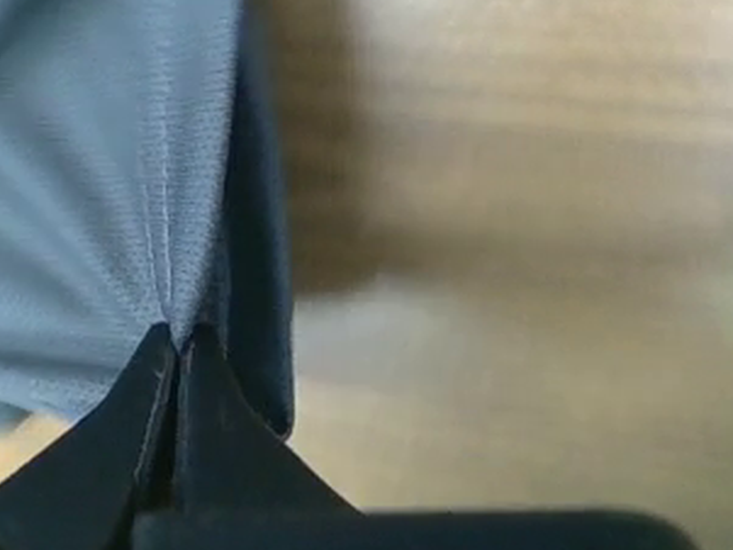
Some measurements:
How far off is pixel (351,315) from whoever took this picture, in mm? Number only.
178

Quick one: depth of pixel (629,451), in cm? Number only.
17.4

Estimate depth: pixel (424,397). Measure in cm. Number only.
18.0

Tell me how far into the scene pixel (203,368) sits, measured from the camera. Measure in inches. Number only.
4.8

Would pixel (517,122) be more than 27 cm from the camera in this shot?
no

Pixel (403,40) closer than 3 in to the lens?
no

